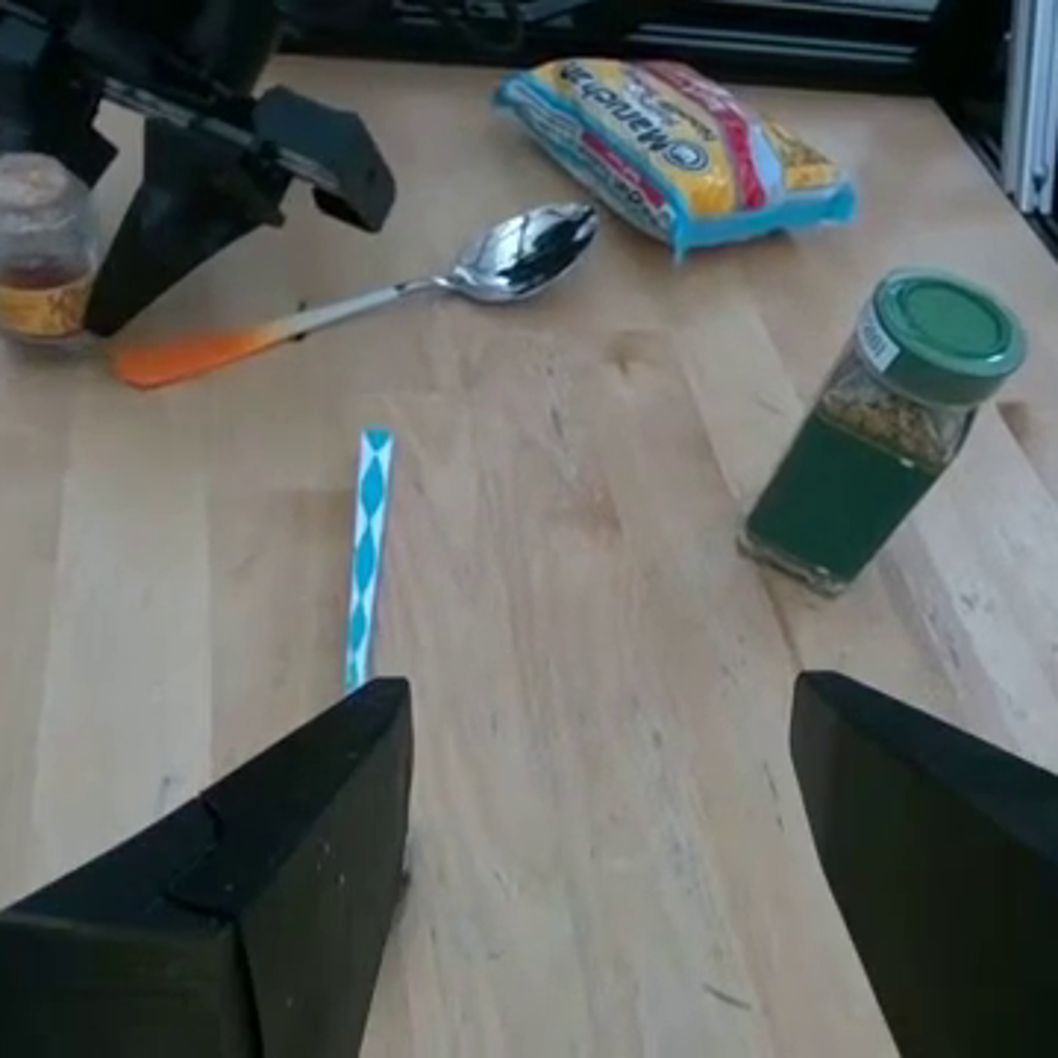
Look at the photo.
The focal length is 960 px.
Suppose the fingers open to 7.4 centimeters. Is the jar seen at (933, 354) too wide to slip between them?
[a] Yes
[b] No
Answer:
[b] No
what move in the camera's directions, left/right, up/down and forward/back, gets the orange-handled spoon seen at (530, 251) to where the jar seen at (933, 354) is?
[a] left 11 centimeters, up 7 centimeters and back 14 centimeters
[b] right 11 centimeters, down 7 centimeters and back 14 centimeters
[c] left 11 centimeters, down 7 centimeters and back 14 centimeters
[d] right 11 centimeters, up 7 centimeters and back 14 centimeters
Answer:
[b] right 11 centimeters, down 7 centimeters and back 14 centimeters
